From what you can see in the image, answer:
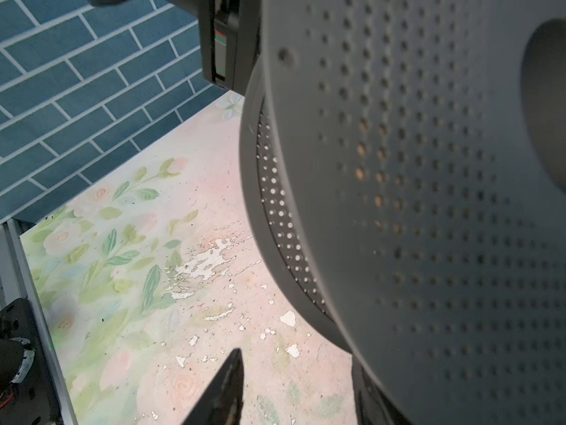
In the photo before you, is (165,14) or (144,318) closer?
(144,318)

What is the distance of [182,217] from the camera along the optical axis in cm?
43.0

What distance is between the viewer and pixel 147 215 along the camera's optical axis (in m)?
0.447

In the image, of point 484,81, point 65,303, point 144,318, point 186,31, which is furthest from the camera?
point 186,31

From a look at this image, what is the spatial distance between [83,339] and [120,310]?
5.5cm

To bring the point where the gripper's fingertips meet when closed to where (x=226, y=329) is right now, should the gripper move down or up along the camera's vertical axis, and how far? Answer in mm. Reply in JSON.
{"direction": "down", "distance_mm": 90}

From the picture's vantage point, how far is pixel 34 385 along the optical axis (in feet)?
1.017

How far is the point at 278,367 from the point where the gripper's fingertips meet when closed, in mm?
219

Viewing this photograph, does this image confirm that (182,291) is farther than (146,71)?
No

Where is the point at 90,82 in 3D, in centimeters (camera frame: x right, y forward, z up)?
(-36.9, 49.2, 23.3)

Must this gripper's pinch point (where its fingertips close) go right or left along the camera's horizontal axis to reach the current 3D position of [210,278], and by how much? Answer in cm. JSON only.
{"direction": "left", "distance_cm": 10.9}

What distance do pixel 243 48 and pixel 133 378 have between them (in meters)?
0.365

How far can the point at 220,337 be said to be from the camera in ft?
1.009

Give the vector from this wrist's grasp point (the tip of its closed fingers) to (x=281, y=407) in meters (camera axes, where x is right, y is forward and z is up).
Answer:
(-0.006, 0.163, -0.146)

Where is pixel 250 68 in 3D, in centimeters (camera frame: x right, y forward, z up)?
(-1.6, 12.9, 7.0)

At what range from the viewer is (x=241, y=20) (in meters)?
0.109

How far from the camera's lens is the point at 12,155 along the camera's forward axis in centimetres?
46.8

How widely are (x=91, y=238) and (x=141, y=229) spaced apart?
0.093 meters

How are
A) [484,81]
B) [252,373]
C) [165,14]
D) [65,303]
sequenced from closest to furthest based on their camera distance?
[484,81] < [252,373] < [65,303] < [165,14]

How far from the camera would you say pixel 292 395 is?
259 millimetres

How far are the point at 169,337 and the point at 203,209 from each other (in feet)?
0.637

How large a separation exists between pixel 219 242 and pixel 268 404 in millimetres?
218

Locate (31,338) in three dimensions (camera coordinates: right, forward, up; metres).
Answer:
(-0.353, 0.348, -0.165)

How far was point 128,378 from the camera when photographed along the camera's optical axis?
0.303 meters

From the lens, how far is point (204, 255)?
14.93 inches

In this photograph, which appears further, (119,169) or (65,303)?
(119,169)

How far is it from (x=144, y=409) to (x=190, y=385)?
5.6 centimetres
